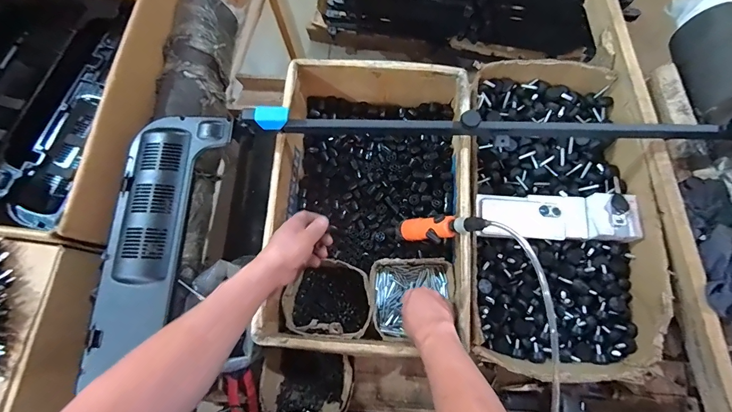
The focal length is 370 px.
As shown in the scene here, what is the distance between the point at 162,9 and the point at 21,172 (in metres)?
0.42

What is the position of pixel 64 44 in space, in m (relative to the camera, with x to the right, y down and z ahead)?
(-0.651, -0.350, 0.814)

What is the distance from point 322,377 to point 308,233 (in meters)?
0.34

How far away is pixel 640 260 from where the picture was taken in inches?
27.08

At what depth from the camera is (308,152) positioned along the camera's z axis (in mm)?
816

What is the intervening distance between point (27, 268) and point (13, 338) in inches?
3.98

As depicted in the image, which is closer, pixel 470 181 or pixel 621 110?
pixel 470 181

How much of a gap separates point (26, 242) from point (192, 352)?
0.36 m

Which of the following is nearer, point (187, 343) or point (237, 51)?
point (187, 343)

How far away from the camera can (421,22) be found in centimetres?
152.0

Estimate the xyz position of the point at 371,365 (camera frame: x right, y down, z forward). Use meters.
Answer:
(0.011, 0.334, 0.781)

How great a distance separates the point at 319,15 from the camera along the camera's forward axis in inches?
63.79

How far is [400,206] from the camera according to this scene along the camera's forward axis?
772 mm

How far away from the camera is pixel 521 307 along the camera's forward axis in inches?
27.70

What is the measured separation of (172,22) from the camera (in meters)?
0.74

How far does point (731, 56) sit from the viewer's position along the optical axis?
678 mm

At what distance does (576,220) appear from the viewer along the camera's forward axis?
2.304ft

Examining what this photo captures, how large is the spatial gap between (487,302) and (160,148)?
64.7 centimetres

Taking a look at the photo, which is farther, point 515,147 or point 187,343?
point 515,147

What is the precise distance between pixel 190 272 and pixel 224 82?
0.41 m

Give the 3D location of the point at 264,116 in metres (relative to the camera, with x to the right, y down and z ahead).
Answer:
(-0.167, -0.148, 0.613)

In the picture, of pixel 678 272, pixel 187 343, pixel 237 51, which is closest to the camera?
pixel 187 343

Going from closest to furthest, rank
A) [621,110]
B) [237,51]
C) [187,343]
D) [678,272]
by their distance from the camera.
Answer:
[187,343] < [678,272] < [621,110] < [237,51]
